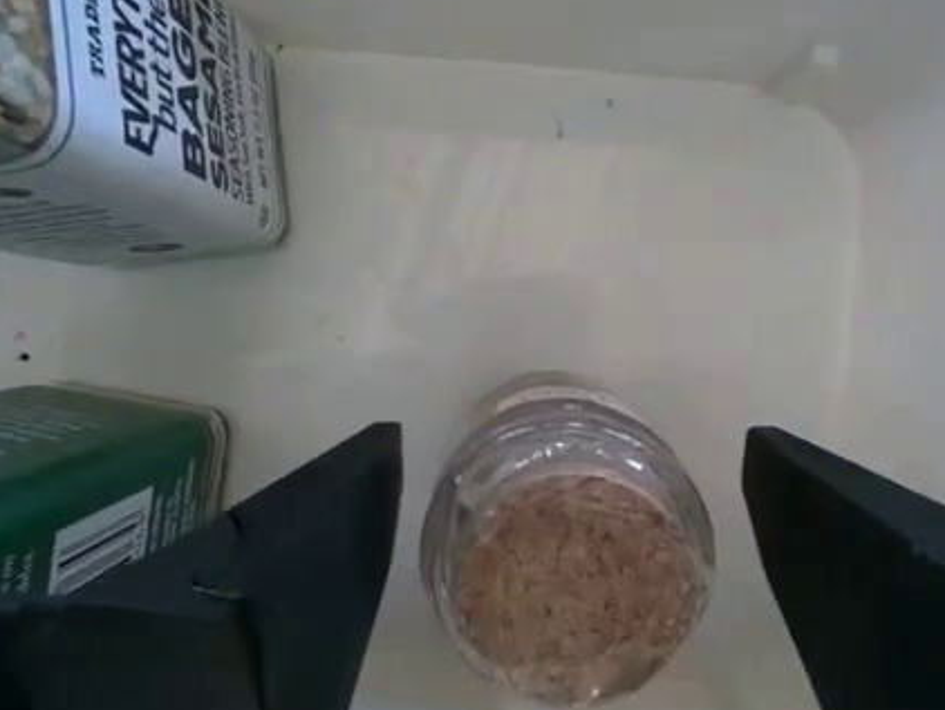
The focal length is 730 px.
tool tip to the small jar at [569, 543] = 0.9 in
